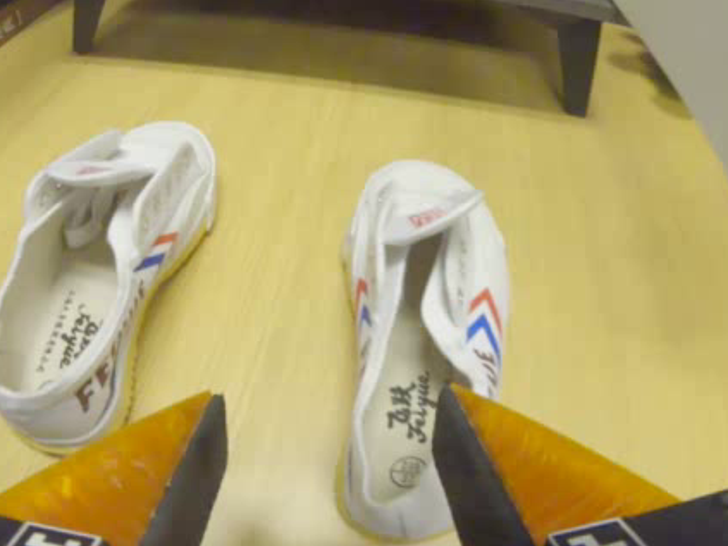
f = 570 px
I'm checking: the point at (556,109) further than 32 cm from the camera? yes
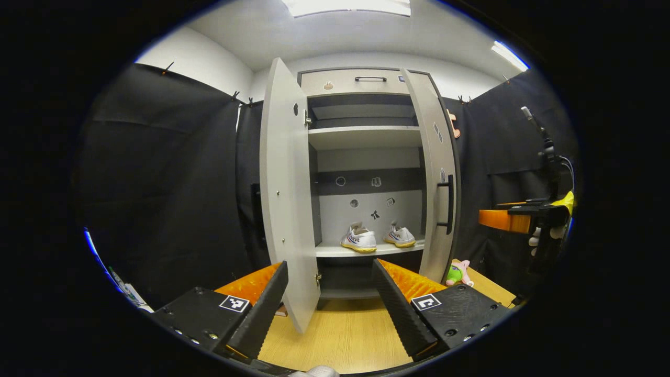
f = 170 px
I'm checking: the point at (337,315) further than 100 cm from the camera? no
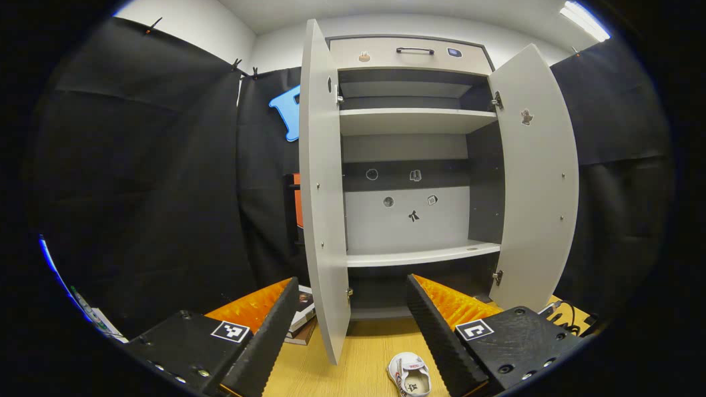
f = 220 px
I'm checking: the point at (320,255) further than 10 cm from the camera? yes
